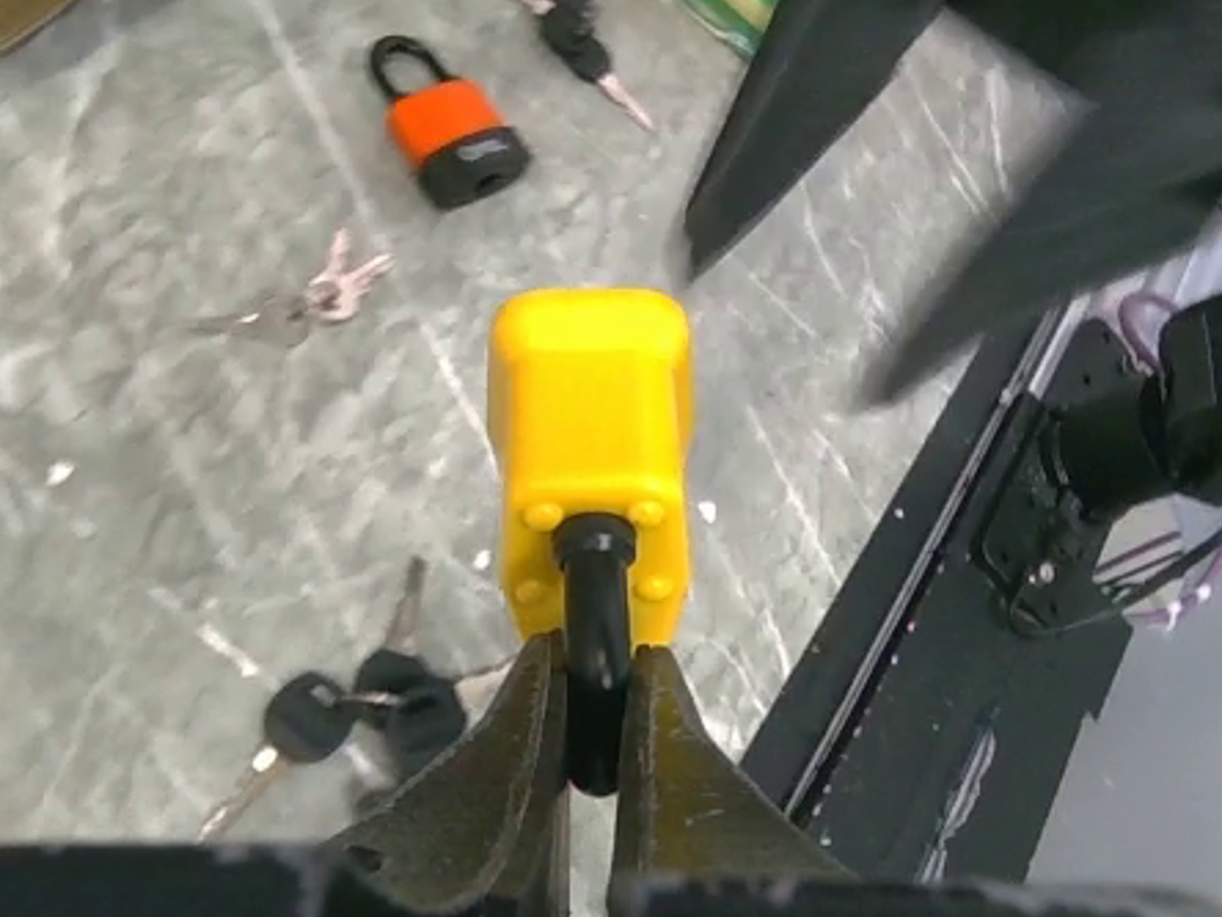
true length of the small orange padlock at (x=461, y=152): 8 centimetres.
